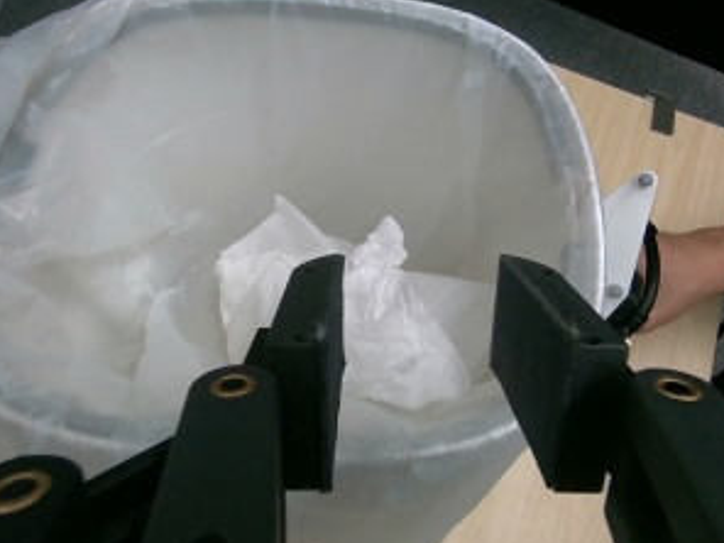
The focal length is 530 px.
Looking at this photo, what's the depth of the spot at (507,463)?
14.9 cm

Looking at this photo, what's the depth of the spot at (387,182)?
27.2 cm

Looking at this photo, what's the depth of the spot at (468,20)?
21.1 cm

